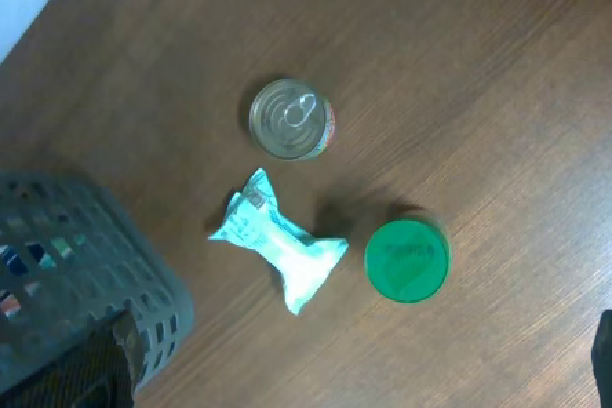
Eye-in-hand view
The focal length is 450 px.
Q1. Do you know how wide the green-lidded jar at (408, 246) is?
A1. 6.5cm.

